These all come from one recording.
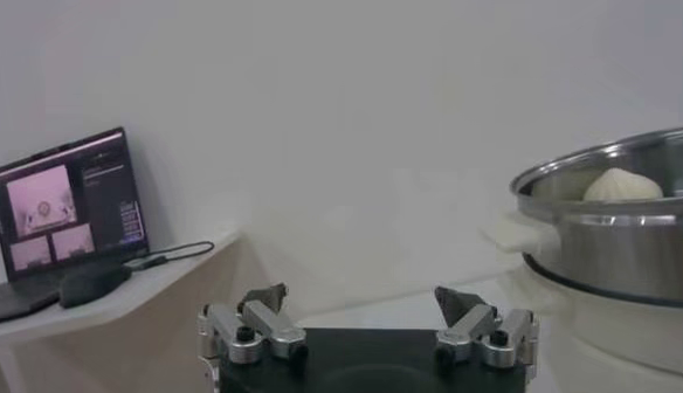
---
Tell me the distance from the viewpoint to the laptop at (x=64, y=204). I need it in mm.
854 millimeters
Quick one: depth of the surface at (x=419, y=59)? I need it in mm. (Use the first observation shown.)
687 millimeters
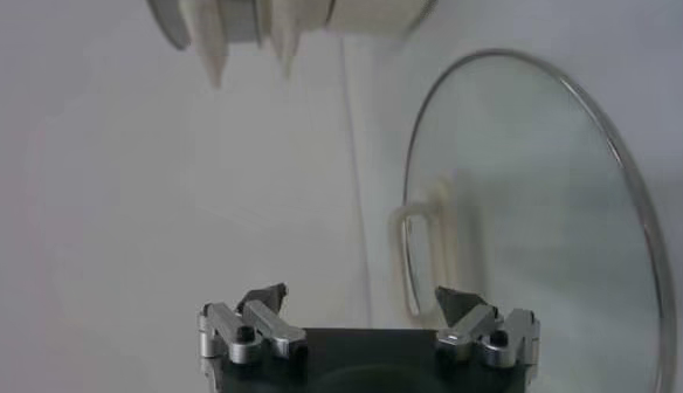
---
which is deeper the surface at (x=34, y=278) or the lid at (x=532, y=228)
the surface at (x=34, y=278)
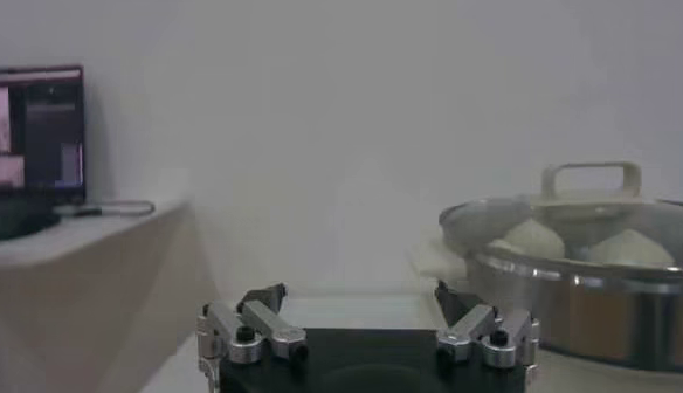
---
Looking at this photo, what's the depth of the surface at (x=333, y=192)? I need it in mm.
744 millimeters
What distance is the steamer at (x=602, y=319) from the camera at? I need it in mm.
264 millimeters
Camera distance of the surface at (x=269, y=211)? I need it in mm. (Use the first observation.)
776 millimeters
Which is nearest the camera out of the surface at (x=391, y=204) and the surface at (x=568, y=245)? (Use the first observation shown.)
the surface at (x=568, y=245)
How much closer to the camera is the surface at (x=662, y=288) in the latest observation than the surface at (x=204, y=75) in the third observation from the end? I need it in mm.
536 millimeters
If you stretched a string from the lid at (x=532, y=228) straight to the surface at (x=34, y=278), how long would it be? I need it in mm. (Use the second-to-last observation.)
693 millimeters
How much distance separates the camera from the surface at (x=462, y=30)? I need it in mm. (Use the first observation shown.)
668 millimeters
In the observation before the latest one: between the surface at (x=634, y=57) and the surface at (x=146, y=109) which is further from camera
the surface at (x=146, y=109)
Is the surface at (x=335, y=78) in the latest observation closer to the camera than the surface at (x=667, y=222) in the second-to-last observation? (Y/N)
N
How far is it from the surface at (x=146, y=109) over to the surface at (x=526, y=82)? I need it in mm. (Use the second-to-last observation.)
561 millimeters
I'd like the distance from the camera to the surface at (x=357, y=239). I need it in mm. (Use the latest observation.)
742 millimeters
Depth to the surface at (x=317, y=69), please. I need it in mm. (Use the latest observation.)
735 millimeters
